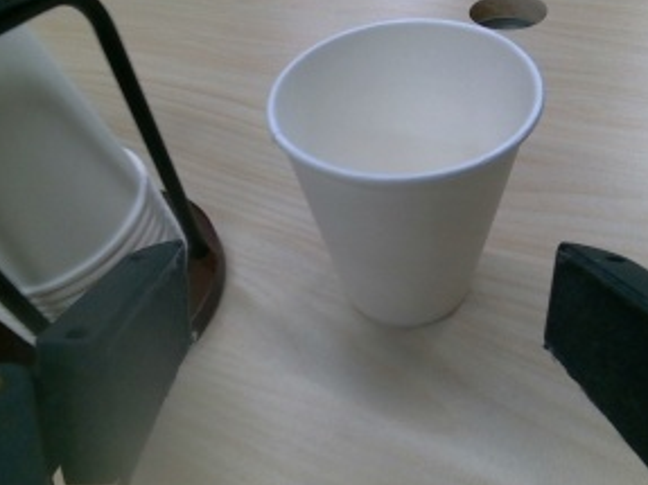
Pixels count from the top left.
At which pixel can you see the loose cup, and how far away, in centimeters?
(405, 161), 18.5 centimetres
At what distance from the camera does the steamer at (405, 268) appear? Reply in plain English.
I can't tell, because I don't see any steamer.
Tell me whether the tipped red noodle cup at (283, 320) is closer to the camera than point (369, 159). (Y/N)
There isn't a tipped red noodle cup in this view.
